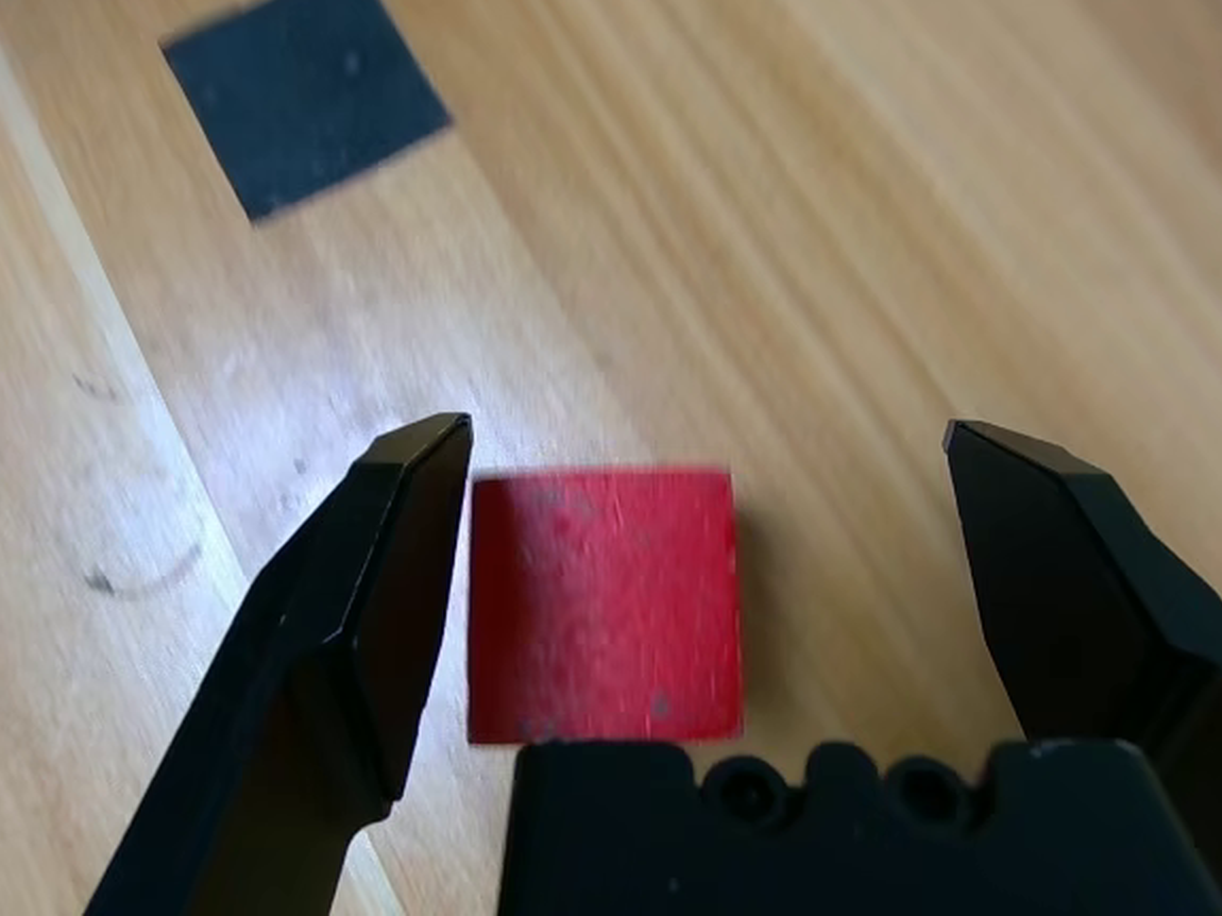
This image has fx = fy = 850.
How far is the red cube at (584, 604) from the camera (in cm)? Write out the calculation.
Actual size: about 3.9 cm
Edge pixels: (470, 607), (740, 602)
Apparent size = sqrt((740 - 470)^2 + (607 - 602)^2) = 270 px
Distance = focal length * actual size / apparent size = 850 * 3.9 / 270 = 12.3 cm
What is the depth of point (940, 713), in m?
0.149
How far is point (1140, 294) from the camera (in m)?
0.169
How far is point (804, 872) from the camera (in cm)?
5.4
